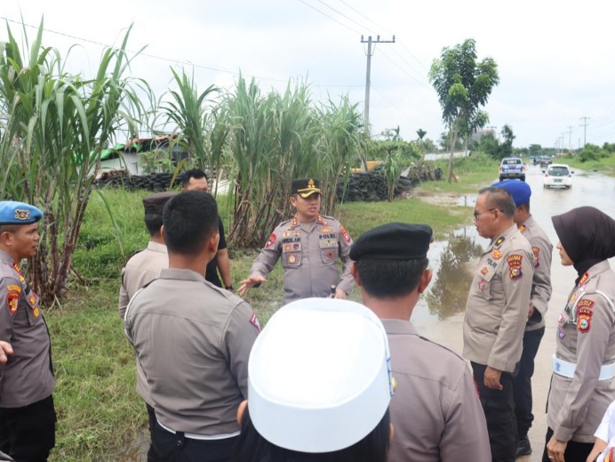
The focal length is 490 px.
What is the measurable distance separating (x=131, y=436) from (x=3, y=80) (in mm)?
2560

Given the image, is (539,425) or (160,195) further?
(539,425)

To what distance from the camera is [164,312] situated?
166 centimetres

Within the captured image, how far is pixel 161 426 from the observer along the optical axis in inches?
70.1

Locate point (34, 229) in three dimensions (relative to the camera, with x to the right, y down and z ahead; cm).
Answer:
(-137, -1, 246)

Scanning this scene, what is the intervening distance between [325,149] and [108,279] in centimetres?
328

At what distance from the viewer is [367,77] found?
20.1 meters

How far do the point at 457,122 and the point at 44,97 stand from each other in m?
24.0

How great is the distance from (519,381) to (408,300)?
1923 mm

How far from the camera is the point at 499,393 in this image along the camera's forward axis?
2.54m

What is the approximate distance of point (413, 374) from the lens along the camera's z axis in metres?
1.25

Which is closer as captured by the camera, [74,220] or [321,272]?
[321,272]

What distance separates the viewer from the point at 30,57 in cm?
352

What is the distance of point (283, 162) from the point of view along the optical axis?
21.0 feet

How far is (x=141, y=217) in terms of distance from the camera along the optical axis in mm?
8239

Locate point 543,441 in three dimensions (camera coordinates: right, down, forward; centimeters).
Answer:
(147, 131, 310)

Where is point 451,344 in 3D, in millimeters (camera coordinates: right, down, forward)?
(1324, 1043, 4548)

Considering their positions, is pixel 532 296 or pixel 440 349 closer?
pixel 440 349

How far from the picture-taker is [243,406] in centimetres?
96

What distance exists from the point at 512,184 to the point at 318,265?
4.42ft

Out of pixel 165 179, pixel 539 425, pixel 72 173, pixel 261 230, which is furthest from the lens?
pixel 165 179

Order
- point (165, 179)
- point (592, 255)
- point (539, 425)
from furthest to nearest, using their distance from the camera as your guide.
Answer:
point (165, 179), point (539, 425), point (592, 255)

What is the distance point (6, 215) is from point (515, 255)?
2512 millimetres
